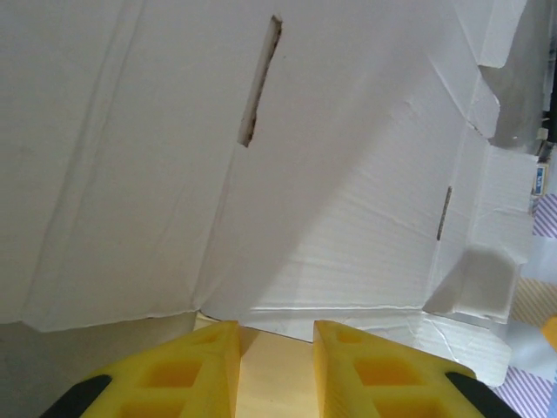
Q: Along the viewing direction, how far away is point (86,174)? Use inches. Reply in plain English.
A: Point (86,174) is at a depth of 2.9 in.
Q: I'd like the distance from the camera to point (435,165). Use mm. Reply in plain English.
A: The range from the camera to point (435,165) is 222 mm.
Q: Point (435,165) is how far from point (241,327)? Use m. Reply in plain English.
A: The estimated distance from point (435,165) to point (241,327) is 0.183 m.
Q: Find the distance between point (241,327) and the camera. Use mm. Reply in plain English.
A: Measured from the camera, point (241,327) is 93 mm away.
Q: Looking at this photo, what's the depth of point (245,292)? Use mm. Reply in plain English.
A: The camera sees point (245,292) at a depth of 113 mm.
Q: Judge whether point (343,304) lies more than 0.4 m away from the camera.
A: no
